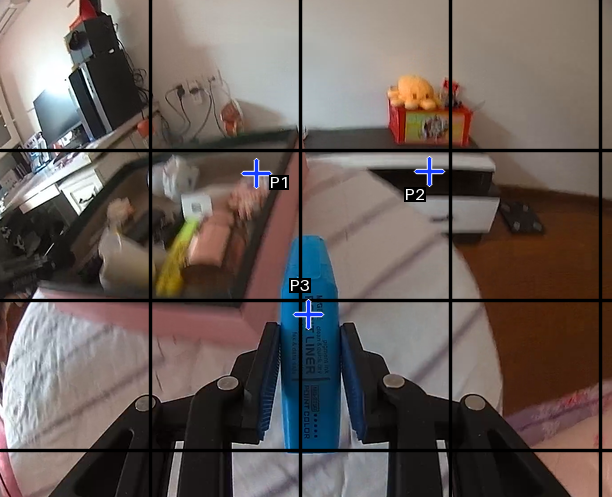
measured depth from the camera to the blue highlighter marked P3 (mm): 103
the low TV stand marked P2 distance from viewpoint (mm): 936
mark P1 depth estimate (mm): 341
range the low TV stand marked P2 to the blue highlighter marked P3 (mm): 1005
